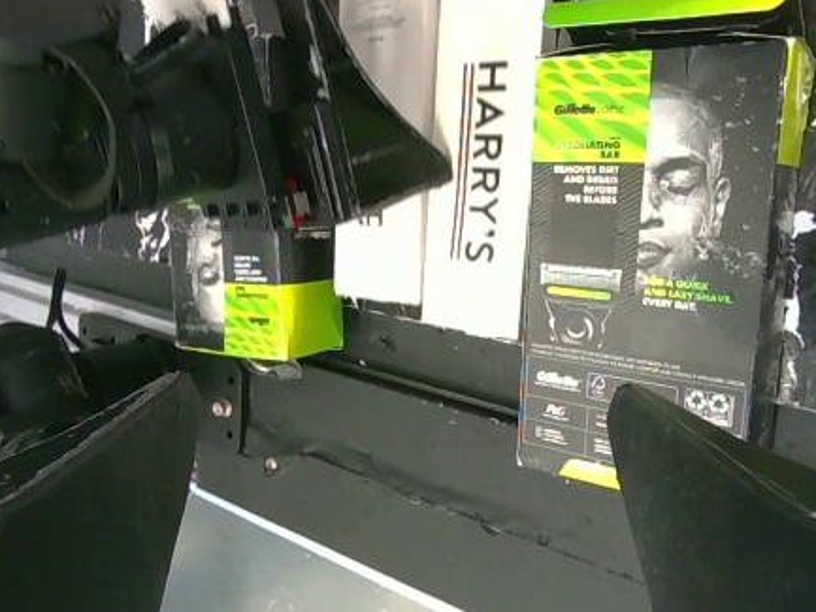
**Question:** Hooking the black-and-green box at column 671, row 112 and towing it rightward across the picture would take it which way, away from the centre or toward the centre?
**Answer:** away from the centre

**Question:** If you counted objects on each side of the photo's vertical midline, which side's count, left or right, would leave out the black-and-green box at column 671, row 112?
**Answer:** left

